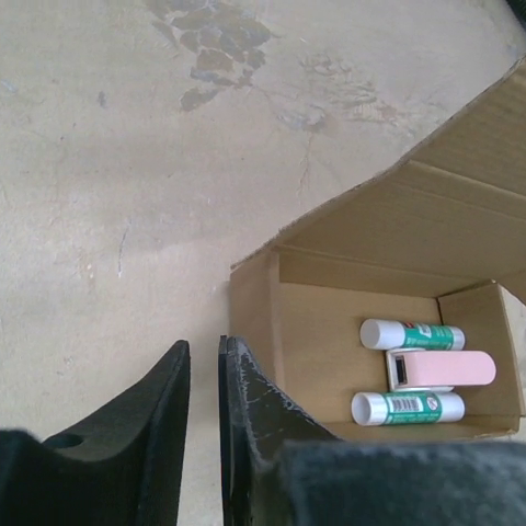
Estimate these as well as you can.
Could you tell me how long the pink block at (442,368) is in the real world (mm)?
around 70mm

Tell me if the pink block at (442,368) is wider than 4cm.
No.

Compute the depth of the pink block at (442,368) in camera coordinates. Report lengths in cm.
Close to 29.7cm.

